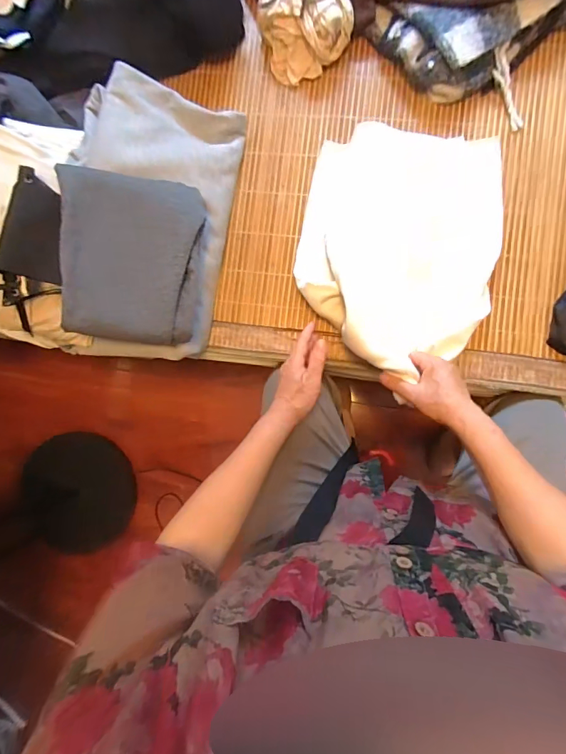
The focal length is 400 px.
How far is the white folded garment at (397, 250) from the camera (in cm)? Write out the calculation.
Opposite edges: (397, 129), (399, 373)
True size ≈ 35.5 cm
Apparent size = √((399 − 397)² + (373 − 129)²) = 244 px
Depth = focal length × true size / apparent size = 400 × 35.5 / 244 = 58.2 cm
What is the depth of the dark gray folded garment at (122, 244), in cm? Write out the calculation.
Opposite edges: (130, 175), (130, 343)
True size ≈ 22.5 cm
Apparent size = 343 − 175 = 168 px
Depth = focal length × true size / apparent size = 400 × 22.5 / 168 = 53.6 cm
